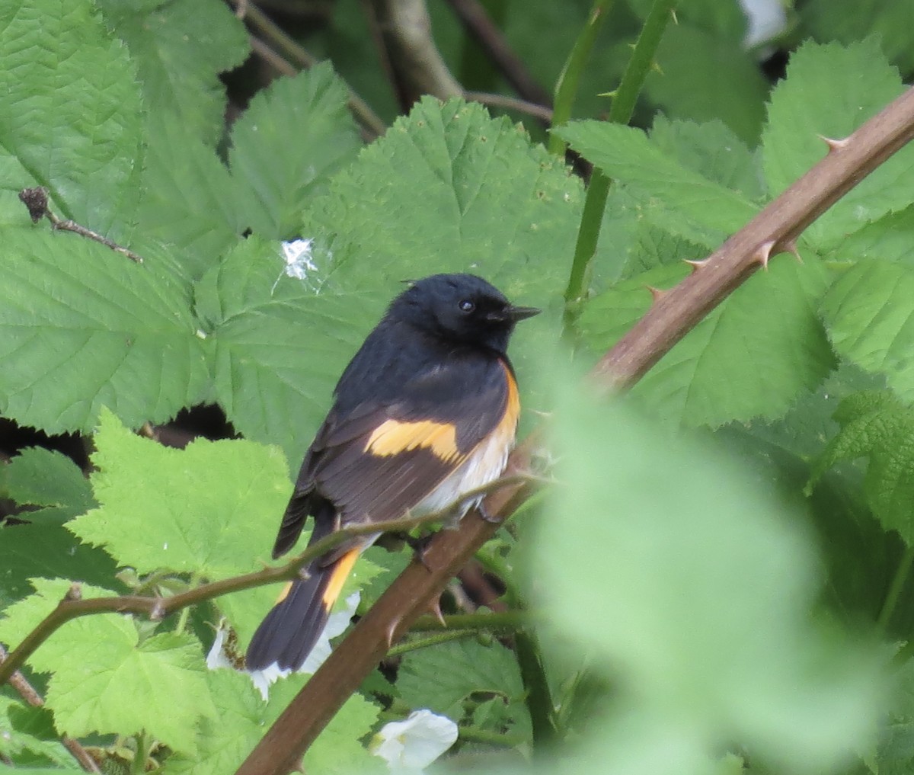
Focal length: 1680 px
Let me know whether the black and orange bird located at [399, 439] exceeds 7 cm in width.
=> nope
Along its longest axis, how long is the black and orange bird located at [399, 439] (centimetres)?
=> 12.0
